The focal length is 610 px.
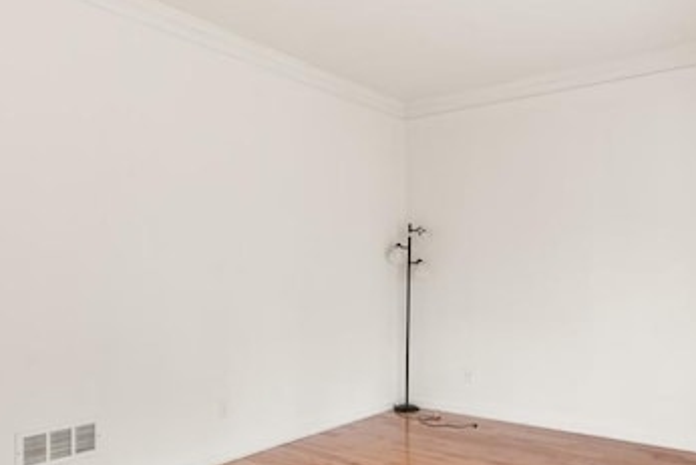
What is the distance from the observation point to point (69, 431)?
3.14 meters

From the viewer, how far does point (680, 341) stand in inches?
153

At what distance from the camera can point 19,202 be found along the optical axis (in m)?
3.05

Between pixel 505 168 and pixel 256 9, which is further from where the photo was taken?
pixel 505 168

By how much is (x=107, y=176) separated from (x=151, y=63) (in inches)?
28.7

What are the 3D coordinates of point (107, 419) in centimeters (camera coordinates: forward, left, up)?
(331, 128, -102)

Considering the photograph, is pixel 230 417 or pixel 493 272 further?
pixel 493 272

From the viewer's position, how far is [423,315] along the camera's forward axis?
5.29 metres

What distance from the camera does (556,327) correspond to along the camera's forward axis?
447 centimetres

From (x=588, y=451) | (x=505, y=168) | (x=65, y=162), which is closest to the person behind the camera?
(x=65, y=162)

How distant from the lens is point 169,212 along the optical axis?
3.68m

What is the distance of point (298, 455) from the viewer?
3.92 m

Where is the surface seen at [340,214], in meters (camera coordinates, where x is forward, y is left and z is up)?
(4.85, 0.04, 0.13)

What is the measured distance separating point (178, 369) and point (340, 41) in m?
2.32

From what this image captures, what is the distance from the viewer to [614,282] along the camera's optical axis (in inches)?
165

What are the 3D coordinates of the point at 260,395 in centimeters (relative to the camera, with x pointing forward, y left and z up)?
(411, 59, -112)

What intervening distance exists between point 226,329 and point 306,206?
113 cm

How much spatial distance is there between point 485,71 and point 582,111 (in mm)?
779

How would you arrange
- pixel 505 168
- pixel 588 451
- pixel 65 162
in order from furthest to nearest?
pixel 505 168
pixel 588 451
pixel 65 162

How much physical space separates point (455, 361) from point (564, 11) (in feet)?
9.31

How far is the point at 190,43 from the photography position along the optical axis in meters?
3.86

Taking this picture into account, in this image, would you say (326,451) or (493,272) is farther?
(493,272)

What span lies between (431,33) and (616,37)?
1185 millimetres
